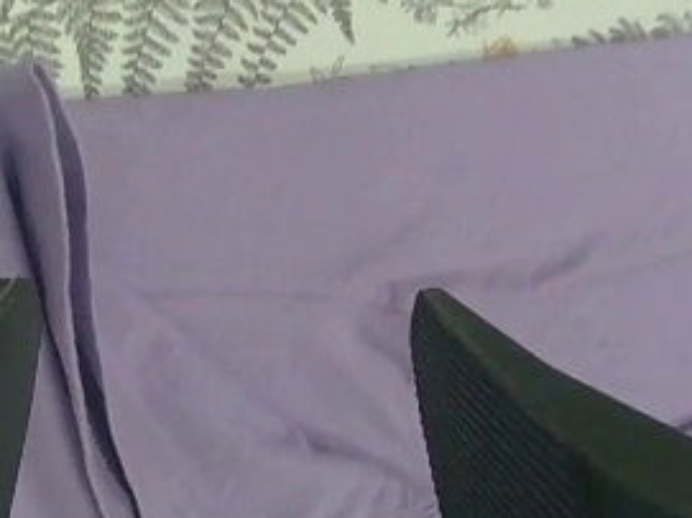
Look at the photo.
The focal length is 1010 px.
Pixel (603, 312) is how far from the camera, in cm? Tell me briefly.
The camera is separated from pixel (603, 312) by 42.2 cm.
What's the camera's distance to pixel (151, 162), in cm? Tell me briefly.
The range from the camera to pixel (151, 162) is 27.1 cm.
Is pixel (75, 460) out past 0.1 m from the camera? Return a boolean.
true
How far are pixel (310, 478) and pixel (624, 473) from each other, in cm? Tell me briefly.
The actual distance between pixel (310, 478) and pixel (624, 473) is close to 25.3 cm.
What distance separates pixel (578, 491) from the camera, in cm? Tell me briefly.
Pixel (578, 491) lies at roughly 8.2 cm from the camera.
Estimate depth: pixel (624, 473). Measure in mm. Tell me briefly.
Relative to the camera, pixel (624, 473) sits at a depth of 84 mm.
